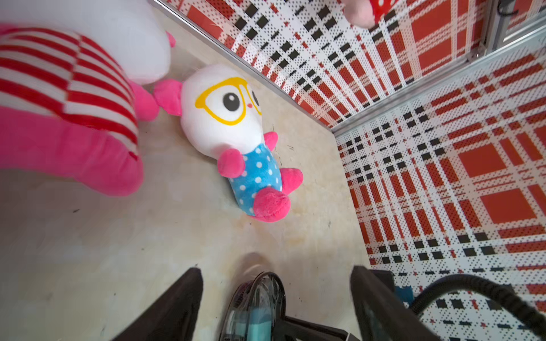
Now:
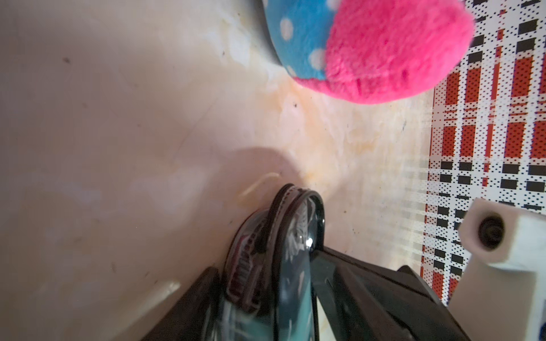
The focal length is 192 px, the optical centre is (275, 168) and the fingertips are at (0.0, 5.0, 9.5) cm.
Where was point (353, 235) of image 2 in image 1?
[300, 302]
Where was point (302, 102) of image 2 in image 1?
[253, 222]
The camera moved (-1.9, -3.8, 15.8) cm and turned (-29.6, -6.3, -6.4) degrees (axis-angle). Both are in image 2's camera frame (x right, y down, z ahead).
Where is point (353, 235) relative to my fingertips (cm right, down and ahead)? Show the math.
Match in image 1: (300, 302)
Lens distortion: small, but non-square pixels can throw off triangulation
Depth by eye ≈ 20.6 cm
Right of the camera ≈ 8.4 cm
Down from the camera ≈ 6.7 cm
Offset = (right, down, depth) − fingertips = (8.4, 6.7, 20.6) − (0.0, 5.0, 9.5) = (8.4, 1.7, 11.1) cm
Would closing now pinch that exact spot? no
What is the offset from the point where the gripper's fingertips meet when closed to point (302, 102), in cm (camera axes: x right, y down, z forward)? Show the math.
Match in image 1: (253, 222)
Lens distortion: small
With the camera's turn undone = (253, 222) rotated by (29.6, 6.3, 6.4) degrees = (275, 119)
Shift in x = 275 − 302 = -27 px
Pixels from centre = 275 − 275 = 0 px
Depth = (focal length × move right − pixels from centre × move ahead) ÷ shift = (192 × (-1.9) − 0 × 15.8) ÷ (-27) = (-364.8 − 0) ÷ (-27) = -364.8 ÷ (-27) = 13.5 cm
Right of the camera ≈ 1.9 cm
Down from the camera ≈ -4.4 cm
Offset = (right, down, depth) − fingertips = (1.9, -4.4, 13.5) − (0.0, 5.0, 9.5) = (1.9, -9.4, 4.0) cm
Would closing now pinch that exact spot? no
